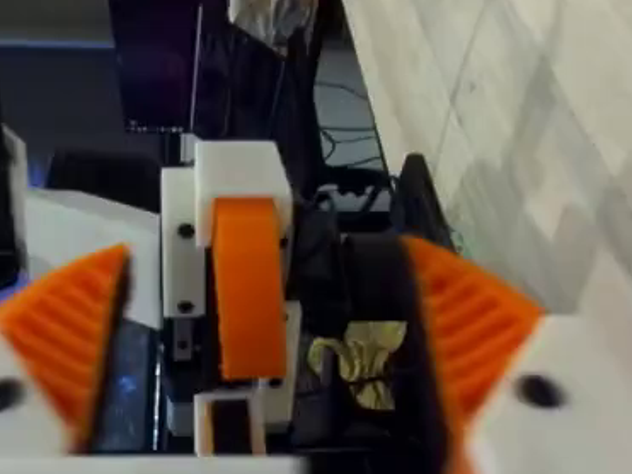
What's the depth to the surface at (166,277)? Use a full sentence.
The range from the camera to the surface at (166,277) is 276 millimeters.

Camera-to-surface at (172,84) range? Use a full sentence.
The estimated depth of the surface at (172,84) from the camera is 1919 millimeters.

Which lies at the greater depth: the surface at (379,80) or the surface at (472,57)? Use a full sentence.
Measured from the camera, the farther of the surface at (379,80) and the surface at (472,57) is the surface at (379,80).

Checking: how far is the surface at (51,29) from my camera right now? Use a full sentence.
The depth of the surface at (51,29) is 3415 millimeters.

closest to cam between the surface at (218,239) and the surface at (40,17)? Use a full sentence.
Comparing the surface at (218,239) and the surface at (40,17), the smaller distance from the camera belongs to the surface at (218,239).

